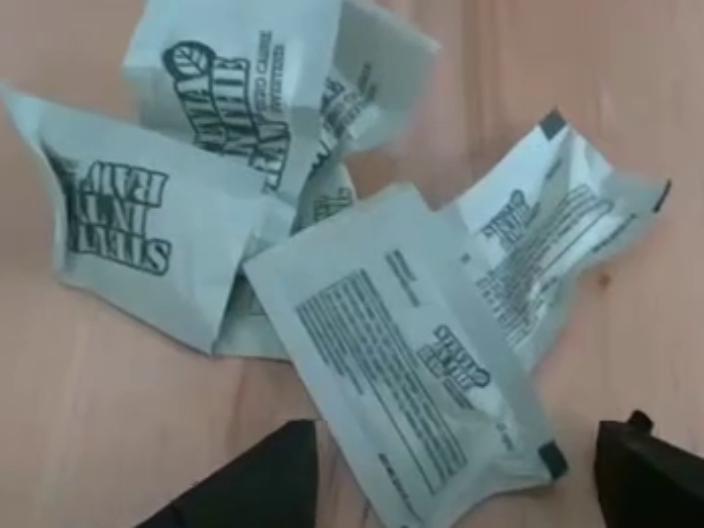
[request] Please estimate the real-world length of the packet at column 407, row 365, taking its longest visible dimension. Give it in cm. Round it.
[reply] 6 cm.
[request] Is the breadth of the packet at column 407, row 365 smaller than 2 cm? Return a boolean.
[reply] False
